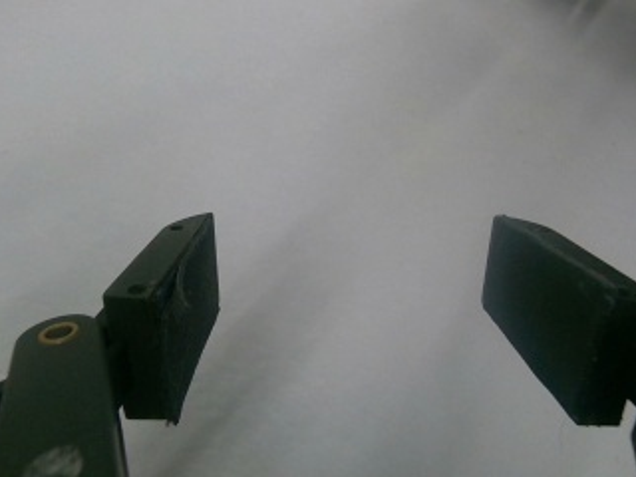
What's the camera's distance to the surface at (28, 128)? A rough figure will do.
156 mm
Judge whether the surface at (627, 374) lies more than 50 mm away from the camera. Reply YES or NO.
YES
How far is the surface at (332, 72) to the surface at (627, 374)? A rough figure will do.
178 mm
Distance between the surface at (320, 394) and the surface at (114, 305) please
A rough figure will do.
89 mm
